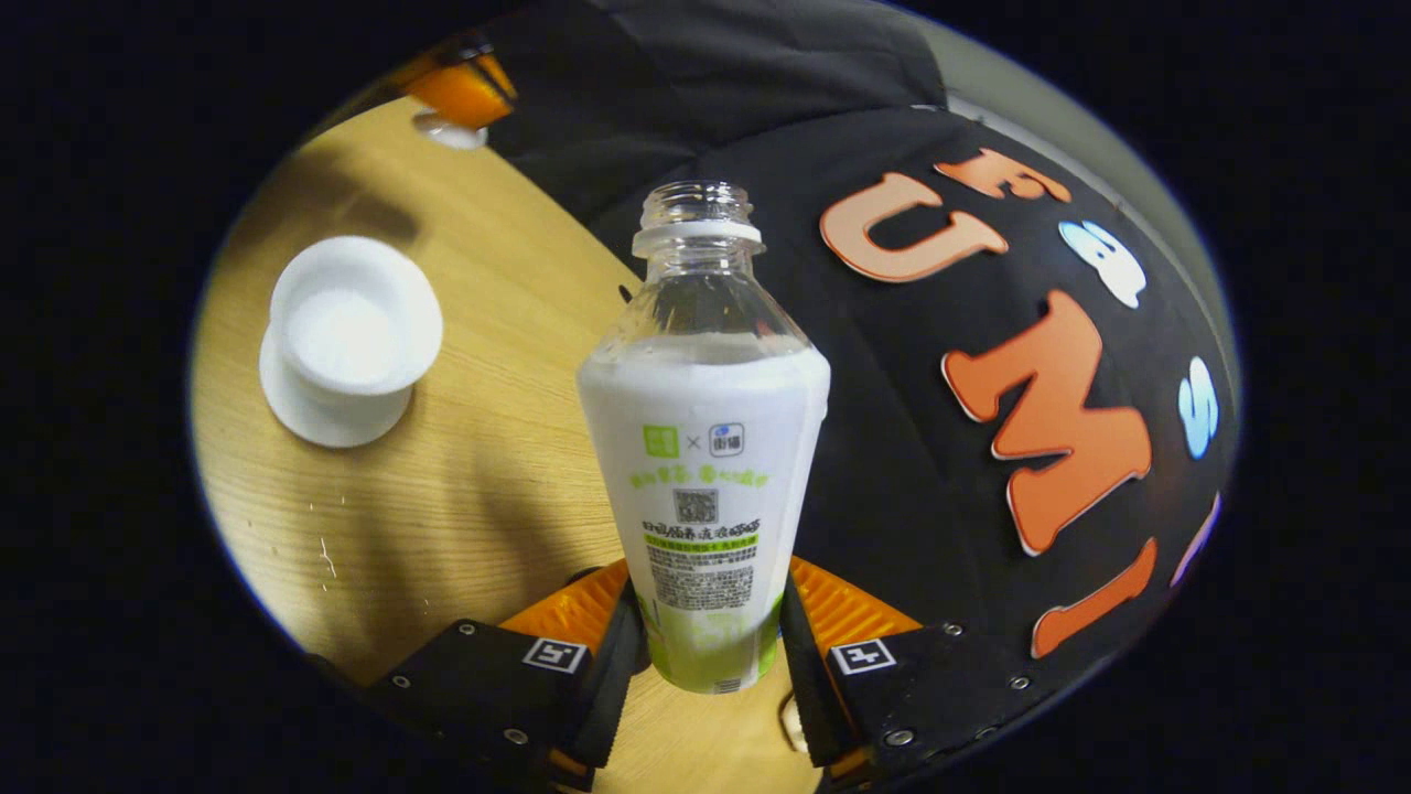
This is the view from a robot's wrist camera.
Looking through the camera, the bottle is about 7 cm away.
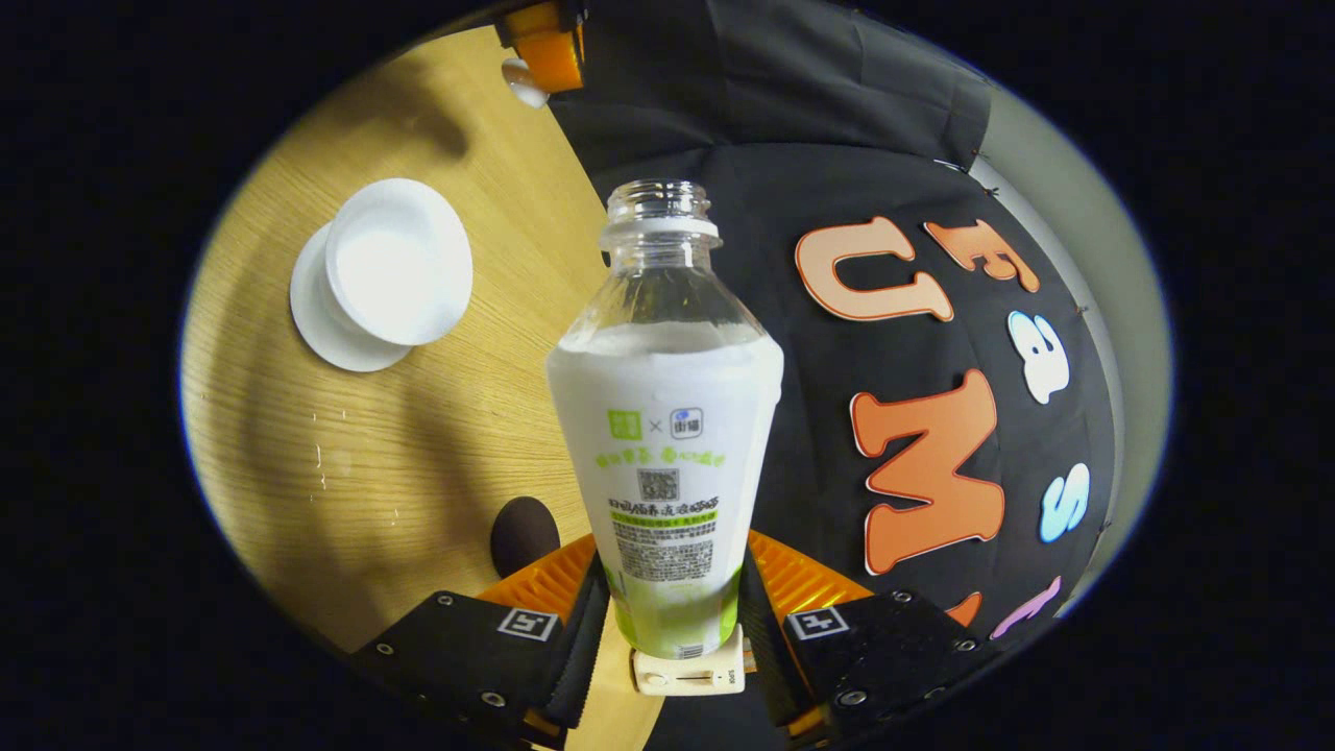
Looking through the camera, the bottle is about 6 cm away.
